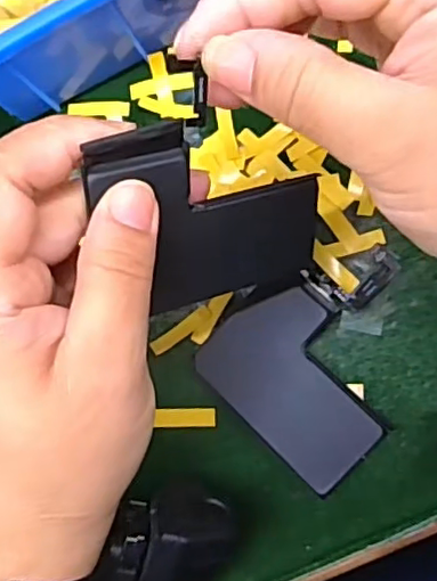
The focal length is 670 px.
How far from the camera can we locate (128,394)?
0.174m

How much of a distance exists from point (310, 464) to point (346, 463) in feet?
0.045

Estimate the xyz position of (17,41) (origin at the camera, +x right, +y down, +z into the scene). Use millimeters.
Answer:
(-74, -92, 256)

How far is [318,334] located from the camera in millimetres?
276

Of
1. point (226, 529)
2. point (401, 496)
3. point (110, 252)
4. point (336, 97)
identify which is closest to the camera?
point (336, 97)

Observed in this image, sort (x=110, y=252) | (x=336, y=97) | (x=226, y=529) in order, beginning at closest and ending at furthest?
1. (x=336, y=97)
2. (x=110, y=252)
3. (x=226, y=529)

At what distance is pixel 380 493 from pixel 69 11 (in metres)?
0.219

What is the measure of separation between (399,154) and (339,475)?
142 millimetres

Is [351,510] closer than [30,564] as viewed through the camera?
No

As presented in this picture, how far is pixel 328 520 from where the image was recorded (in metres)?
0.263

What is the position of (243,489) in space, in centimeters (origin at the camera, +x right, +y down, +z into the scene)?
(1.0, 8.2, 27.0)

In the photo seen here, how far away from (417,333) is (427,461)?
51 millimetres

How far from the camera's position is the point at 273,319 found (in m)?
0.264

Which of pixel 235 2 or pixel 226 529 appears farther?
pixel 226 529

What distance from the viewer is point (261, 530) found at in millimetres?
266

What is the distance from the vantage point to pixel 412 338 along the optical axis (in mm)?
267

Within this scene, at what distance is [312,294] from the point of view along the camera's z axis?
26.6 centimetres

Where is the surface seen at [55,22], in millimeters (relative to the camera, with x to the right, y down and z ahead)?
(-60, -99, 256)

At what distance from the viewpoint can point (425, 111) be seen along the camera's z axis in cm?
14.9

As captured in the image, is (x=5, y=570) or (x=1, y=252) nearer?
(x=1, y=252)

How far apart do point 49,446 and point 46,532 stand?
0.031m

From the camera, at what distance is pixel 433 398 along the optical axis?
261 millimetres

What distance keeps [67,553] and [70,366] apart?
6.1 cm
